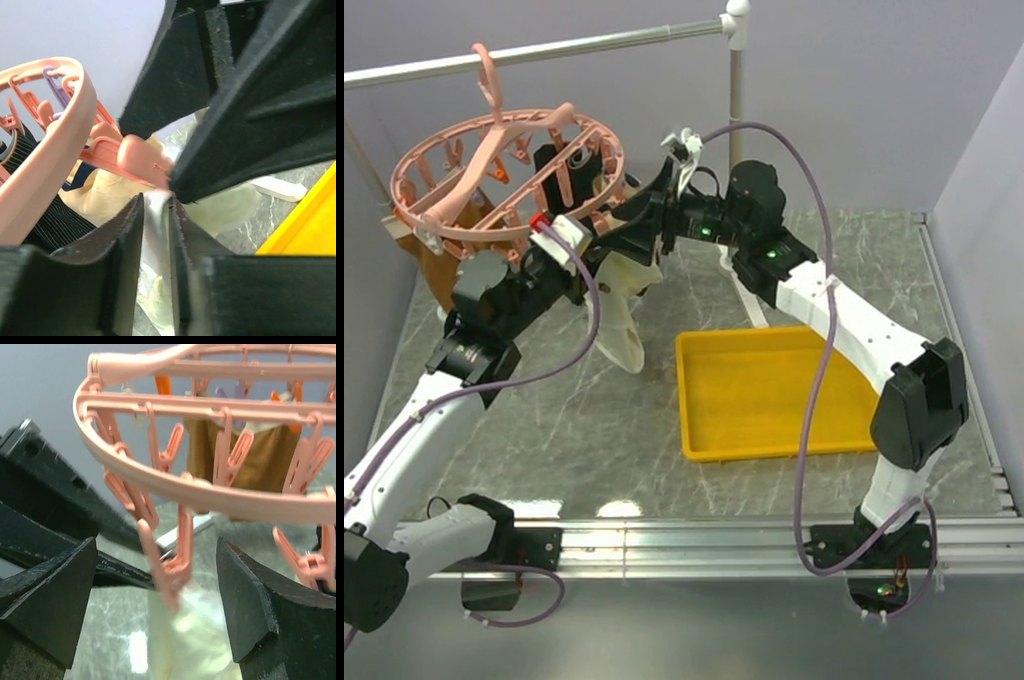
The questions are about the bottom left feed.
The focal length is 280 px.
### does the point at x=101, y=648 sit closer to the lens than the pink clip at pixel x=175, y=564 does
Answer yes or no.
no

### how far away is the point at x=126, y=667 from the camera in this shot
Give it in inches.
18.5 inches

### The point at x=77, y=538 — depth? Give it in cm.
17.8 centimetres

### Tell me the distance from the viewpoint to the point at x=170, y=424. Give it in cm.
63.2 centimetres

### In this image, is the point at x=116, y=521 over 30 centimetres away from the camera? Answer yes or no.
no

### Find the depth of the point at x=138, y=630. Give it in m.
0.510 metres

